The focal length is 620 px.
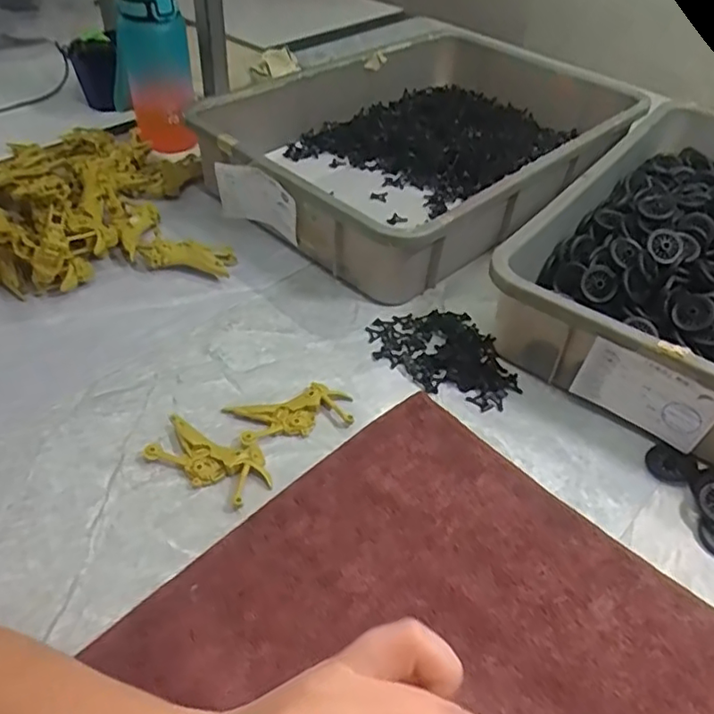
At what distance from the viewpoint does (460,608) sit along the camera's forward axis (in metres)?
0.410

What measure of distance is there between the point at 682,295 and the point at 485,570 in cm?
35.7

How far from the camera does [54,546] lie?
43.6 centimetres

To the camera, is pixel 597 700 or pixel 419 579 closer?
pixel 597 700

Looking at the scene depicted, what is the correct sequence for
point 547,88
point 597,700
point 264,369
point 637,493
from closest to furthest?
point 597,700 < point 637,493 < point 264,369 < point 547,88

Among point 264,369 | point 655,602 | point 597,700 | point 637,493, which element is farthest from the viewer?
point 264,369

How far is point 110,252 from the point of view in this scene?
683 millimetres

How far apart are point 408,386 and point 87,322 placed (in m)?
0.324

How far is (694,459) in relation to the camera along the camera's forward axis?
20.04 inches

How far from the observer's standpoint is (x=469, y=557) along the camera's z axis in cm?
43.5

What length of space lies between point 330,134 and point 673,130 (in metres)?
0.464

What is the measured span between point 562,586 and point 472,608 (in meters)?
0.066

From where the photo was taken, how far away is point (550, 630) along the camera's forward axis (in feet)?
1.314

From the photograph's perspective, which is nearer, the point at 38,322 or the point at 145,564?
the point at 145,564

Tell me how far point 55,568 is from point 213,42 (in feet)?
2.540

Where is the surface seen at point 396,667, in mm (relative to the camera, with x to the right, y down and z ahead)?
(13, 102, 205)

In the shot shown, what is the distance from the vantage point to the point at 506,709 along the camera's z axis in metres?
0.368

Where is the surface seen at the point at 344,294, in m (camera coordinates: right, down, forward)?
(-0.013, -0.065, 0.648)

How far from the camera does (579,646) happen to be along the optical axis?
0.395 meters

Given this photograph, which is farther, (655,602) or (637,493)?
(637,493)

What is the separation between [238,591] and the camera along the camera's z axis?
16.04 inches

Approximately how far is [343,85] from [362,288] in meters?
0.385

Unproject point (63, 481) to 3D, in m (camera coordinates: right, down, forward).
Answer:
(-0.224, 0.095, 0.474)
